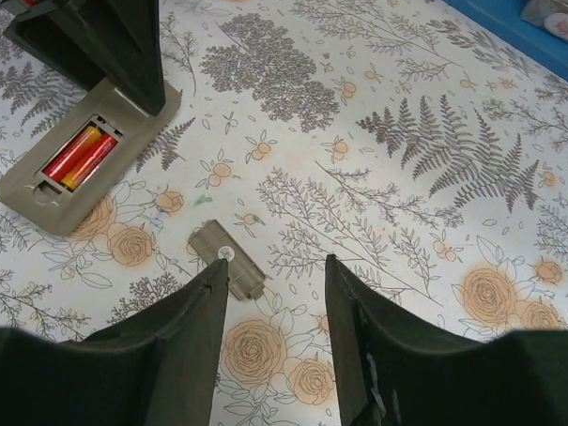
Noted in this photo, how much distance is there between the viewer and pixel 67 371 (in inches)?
1.67

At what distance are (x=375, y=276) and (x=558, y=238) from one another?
15.6 centimetres

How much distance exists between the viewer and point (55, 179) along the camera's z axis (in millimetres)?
226

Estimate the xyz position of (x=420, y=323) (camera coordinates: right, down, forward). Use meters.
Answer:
(0.032, 0.026, 0.085)

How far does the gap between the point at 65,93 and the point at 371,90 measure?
243mm

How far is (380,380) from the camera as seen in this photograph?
0.221ft

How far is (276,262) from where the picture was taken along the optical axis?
0.828 feet

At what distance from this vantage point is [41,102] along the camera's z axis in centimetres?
27.3

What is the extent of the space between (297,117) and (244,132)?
0.146 feet

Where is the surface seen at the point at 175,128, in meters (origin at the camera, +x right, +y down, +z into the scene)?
(-0.082, -0.064, 0.279)

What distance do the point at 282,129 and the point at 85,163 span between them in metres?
0.141

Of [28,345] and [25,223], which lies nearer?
[28,345]

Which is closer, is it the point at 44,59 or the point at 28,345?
the point at 28,345

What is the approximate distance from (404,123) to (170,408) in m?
0.288

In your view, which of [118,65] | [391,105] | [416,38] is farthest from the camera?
[416,38]

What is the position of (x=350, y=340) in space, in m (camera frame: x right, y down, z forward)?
(0.017, 0.033, 0.095)

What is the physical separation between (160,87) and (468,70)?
0.891ft

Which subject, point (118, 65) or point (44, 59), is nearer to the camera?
point (118, 65)

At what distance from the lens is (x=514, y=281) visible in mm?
270

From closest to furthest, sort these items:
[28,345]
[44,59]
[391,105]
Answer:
[28,345]
[44,59]
[391,105]

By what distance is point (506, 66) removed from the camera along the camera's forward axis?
0.345 meters

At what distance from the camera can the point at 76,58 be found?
0.811ft

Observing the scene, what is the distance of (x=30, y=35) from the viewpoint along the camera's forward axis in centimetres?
22.7
